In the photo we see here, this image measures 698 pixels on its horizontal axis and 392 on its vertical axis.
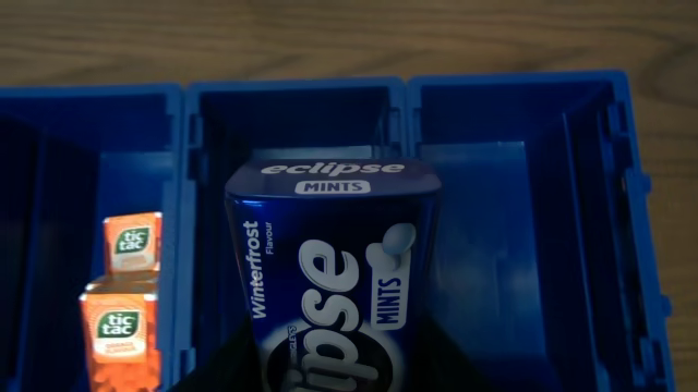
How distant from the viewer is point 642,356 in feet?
0.48

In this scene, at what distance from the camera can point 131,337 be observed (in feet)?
0.57

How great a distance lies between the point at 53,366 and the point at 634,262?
0.29 metres

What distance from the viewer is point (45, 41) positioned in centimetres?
25.2

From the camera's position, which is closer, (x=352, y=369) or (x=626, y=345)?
(x=352, y=369)

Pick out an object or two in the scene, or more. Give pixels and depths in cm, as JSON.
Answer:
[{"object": "tray", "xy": [409, 131], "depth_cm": 15.7}, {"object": "dark blue mint tin", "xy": [333, 273], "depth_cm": 6.5}]

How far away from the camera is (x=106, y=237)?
21.1cm

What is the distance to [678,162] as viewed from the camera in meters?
0.24

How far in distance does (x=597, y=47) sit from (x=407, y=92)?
18.6 cm

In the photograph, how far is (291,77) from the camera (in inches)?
9.73

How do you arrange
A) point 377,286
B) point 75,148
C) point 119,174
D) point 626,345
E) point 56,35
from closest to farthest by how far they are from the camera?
point 377,286, point 626,345, point 75,148, point 119,174, point 56,35

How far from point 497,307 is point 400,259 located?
0.19 meters

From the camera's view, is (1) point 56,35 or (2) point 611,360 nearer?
(2) point 611,360

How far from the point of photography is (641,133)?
24.2cm

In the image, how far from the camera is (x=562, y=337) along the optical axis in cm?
19.9

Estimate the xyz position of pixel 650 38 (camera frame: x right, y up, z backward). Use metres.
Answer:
(0.216, 0.115, -0.252)

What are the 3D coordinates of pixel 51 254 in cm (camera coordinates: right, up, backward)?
(-15.9, -3.0, -19.1)

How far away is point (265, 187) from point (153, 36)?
0.25m
